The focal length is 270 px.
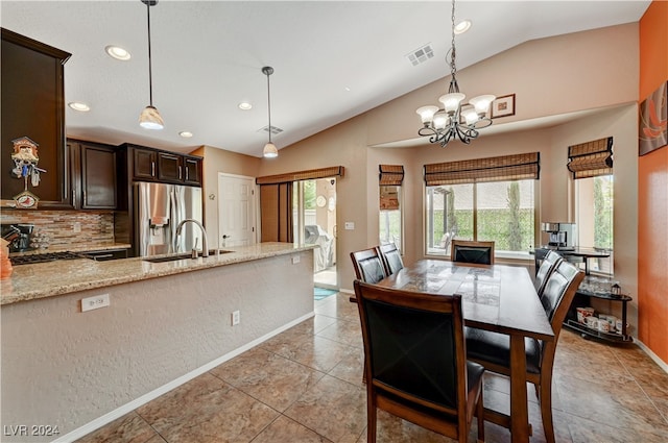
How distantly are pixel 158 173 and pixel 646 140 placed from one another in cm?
569

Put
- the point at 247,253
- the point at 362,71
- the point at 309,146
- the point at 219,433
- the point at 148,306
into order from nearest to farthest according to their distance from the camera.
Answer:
the point at 219,433 < the point at 148,306 < the point at 247,253 < the point at 362,71 < the point at 309,146

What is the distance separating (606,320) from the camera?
2.79m

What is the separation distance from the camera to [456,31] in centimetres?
282

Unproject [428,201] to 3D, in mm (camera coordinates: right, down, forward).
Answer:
(1636, -344, 4672)

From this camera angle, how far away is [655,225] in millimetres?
2414

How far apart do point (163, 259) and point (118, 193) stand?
2032mm

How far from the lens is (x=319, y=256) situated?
5.97m

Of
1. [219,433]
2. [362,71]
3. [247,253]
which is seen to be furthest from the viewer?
[362,71]

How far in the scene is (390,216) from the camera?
4652mm

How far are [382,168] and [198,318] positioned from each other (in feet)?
11.1

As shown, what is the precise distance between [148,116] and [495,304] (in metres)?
2.66

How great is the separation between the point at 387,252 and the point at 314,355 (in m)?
1.23

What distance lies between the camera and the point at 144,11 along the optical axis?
6.69ft

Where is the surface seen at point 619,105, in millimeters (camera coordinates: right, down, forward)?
(2950, -1197, 2787)

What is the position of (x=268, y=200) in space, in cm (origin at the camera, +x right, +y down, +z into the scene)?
(-130, -42, 539)

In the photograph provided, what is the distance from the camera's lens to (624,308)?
266cm

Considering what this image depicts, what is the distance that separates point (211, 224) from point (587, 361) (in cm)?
505

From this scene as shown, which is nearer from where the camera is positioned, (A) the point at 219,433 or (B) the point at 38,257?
(A) the point at 219,433

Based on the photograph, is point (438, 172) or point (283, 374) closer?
point (283, 374)

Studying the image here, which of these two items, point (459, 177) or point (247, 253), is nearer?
point (247, 253)

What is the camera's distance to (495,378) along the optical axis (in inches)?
86.3

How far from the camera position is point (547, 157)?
372 centimetres
